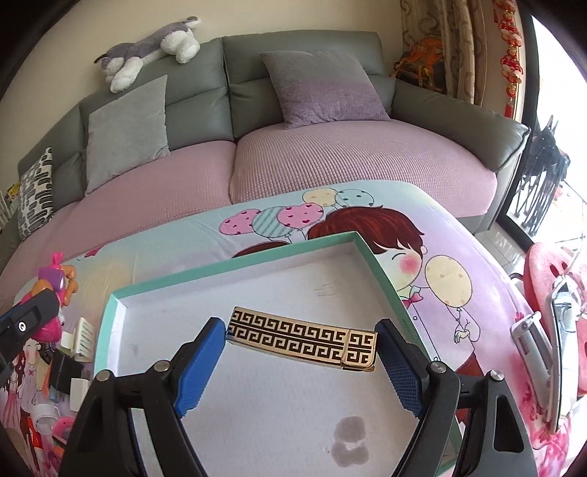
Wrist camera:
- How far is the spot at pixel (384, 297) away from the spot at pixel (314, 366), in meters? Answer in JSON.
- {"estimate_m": 0.085}
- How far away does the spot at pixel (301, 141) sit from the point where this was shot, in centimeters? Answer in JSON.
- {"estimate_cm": 52.0}
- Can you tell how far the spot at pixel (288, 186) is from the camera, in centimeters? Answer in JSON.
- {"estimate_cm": 40.7}
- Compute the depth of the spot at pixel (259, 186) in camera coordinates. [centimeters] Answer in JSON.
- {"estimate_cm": 41.9}
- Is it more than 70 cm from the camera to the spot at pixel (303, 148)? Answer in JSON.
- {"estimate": false}
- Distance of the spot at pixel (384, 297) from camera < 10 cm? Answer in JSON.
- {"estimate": false}
